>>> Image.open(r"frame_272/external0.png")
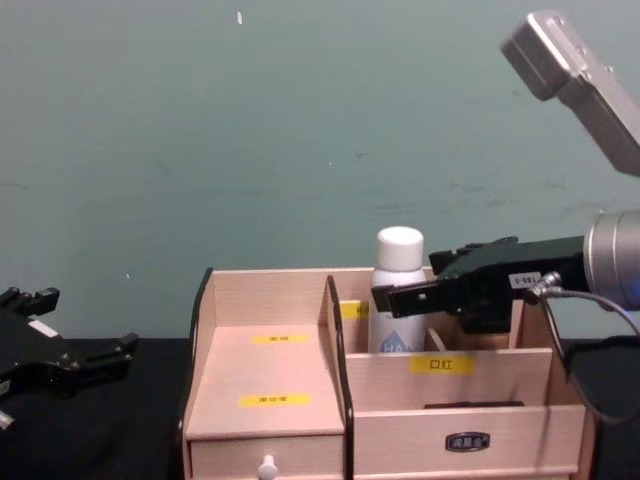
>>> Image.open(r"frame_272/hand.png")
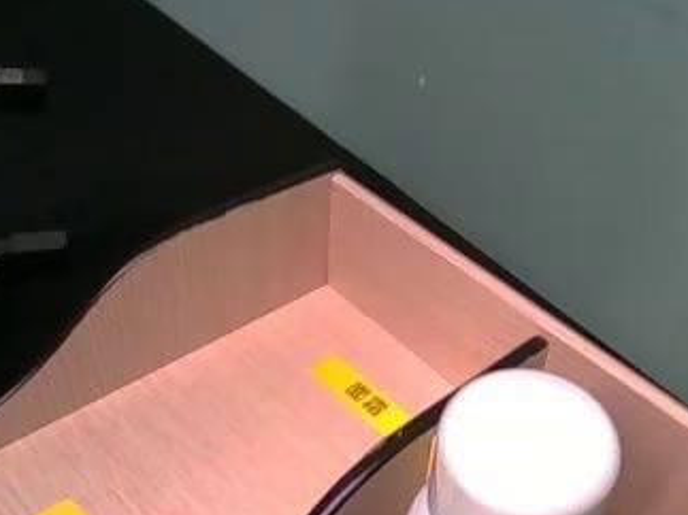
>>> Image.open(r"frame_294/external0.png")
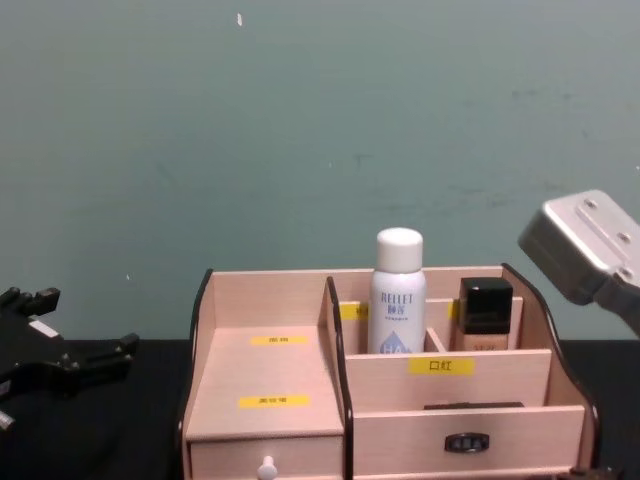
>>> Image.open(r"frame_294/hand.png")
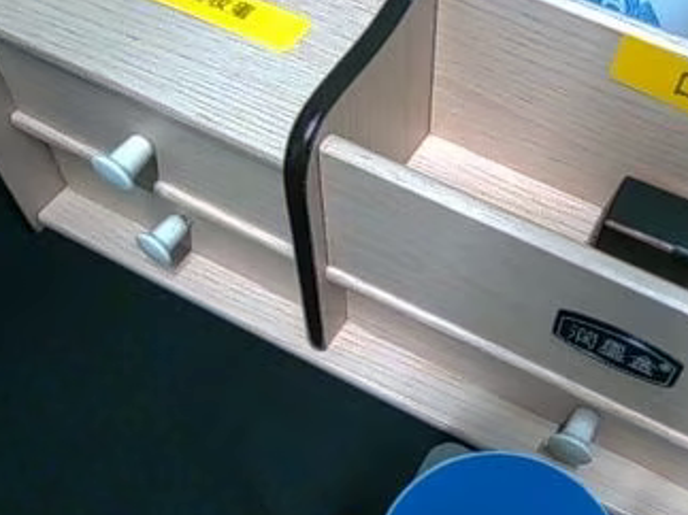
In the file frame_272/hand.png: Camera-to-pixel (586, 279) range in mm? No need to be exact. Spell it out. Four hundred sixty-five millimetres
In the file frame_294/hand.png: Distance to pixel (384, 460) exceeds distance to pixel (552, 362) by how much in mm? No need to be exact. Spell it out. Thirty-seven millimetres
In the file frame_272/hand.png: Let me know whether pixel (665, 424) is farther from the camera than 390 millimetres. No
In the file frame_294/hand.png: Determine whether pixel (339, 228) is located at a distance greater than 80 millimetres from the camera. Yes
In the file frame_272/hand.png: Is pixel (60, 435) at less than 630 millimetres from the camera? Yes
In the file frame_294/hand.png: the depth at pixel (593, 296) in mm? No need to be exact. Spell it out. One hundred seventy-four millimetres
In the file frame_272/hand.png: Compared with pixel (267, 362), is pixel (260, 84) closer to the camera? No
